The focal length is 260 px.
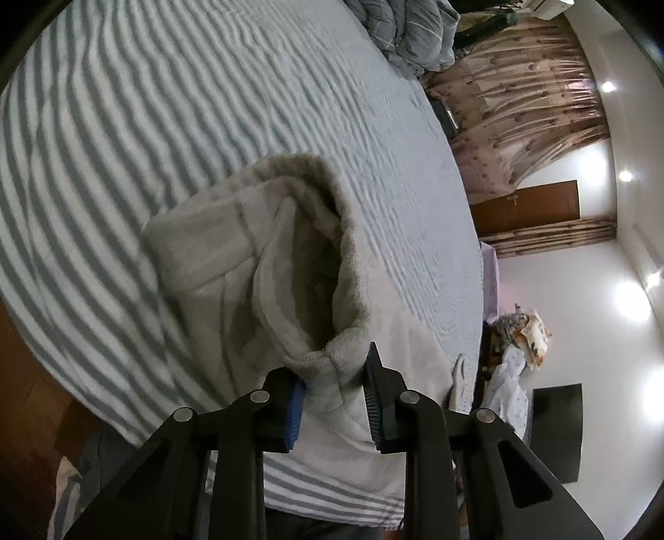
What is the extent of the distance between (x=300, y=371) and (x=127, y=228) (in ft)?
0.400

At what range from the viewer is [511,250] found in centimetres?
312.7

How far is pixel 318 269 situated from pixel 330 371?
0.241 feet

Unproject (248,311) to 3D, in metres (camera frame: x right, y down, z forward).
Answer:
(-0.050, 0.019, 0.150)

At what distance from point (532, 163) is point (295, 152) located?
363.9cm

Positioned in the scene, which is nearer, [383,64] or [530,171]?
[383,64]

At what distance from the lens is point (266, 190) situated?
0.494 feet

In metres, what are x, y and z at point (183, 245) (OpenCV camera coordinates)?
(-0.083, -0.020, 0.126)

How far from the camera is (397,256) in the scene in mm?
356

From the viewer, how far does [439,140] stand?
2.930 feet

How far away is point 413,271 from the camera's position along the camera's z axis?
402 mm

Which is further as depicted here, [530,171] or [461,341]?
[530,171]

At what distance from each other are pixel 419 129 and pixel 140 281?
0.775 meters

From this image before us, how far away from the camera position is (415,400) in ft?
0.244

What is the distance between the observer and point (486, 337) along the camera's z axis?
1993mm

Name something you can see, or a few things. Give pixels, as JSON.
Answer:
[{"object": "crumpled grey quilted blanket", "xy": [411, 33]}, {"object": "grey-and-white striped cotton sheet", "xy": [125, 136]}, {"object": "brown patterned fabric curtain", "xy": [522, 104]}]

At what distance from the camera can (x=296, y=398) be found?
3.35 inches

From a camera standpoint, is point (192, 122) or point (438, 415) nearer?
point (438, 415)
